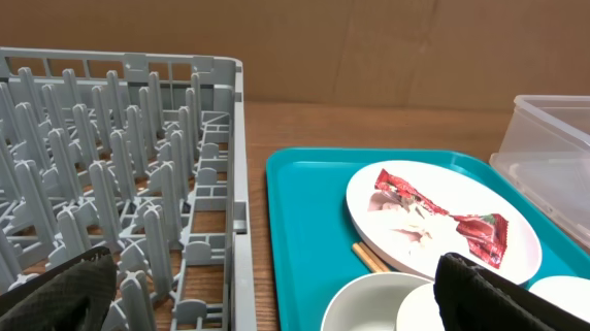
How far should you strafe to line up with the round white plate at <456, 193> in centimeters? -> 21.0 cm right
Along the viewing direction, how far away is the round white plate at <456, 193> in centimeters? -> 39.1 cm
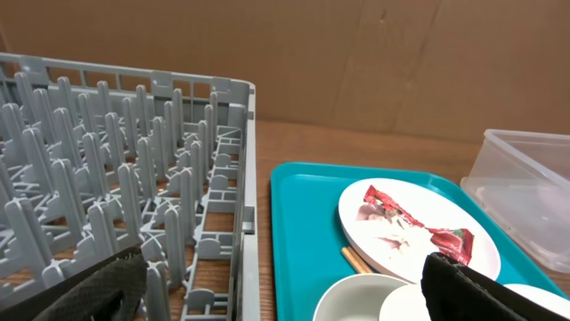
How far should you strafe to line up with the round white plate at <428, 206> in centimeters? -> 19.8 cm right
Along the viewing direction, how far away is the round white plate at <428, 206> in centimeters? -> 39.9 cm
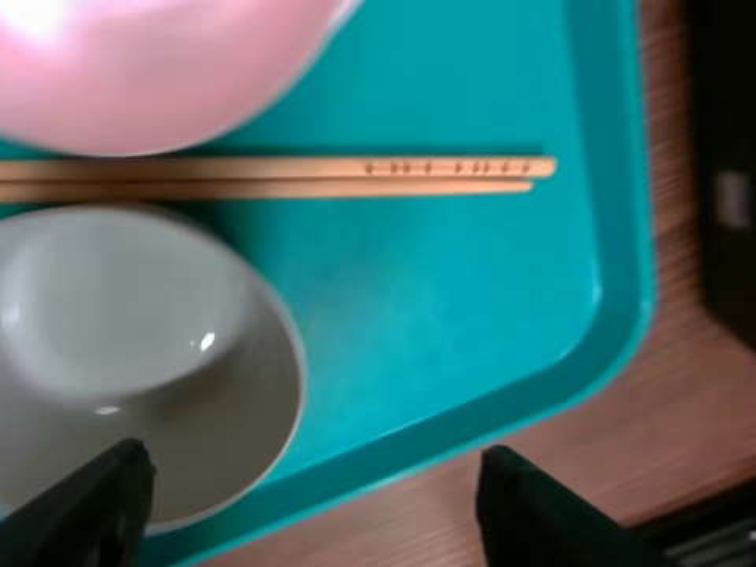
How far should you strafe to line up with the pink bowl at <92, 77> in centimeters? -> 6.7 cm left
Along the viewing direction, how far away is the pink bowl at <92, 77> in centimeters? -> 15.2 cm
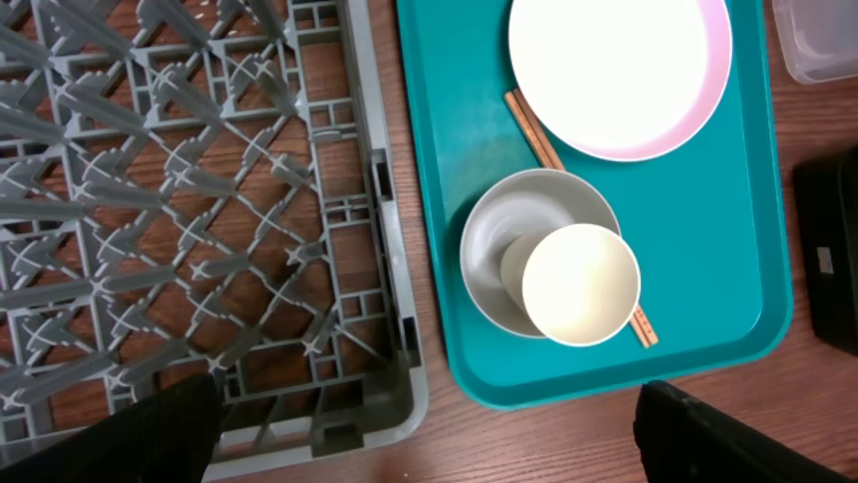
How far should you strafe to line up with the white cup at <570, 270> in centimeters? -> 8.6 cm right
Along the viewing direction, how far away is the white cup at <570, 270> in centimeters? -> 26.8 cm
